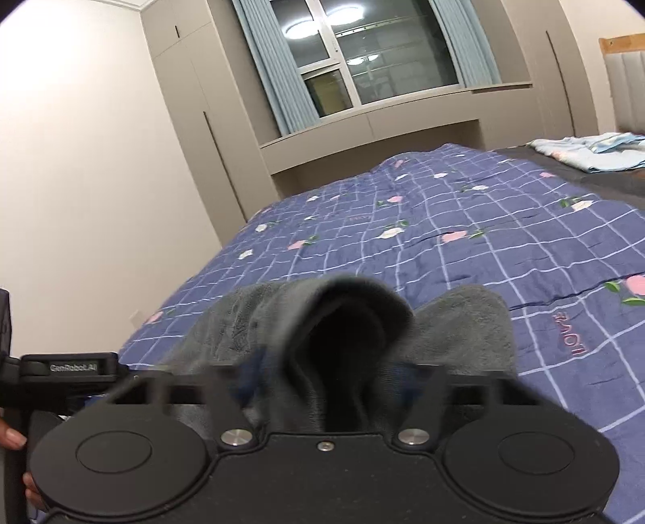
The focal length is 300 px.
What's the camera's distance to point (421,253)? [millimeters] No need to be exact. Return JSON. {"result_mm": 421}
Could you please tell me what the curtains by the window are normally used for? They are normally used to block light and give privacy.
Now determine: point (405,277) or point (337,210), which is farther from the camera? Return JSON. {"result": "point (337,210)"}
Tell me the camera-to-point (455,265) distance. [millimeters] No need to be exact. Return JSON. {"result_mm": 346}
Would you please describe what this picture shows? A black gripper is in front of a grey cloth on a bed with a blue-purple checked, flowered cover, in a room with pale walls, built-in cabinets and a curtained window.
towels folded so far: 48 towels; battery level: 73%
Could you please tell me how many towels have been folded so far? So far, 48 towels have been folded.
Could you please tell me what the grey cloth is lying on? The grey cloth is on the bed.
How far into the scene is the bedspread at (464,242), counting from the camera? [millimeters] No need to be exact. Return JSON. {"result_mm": 390}
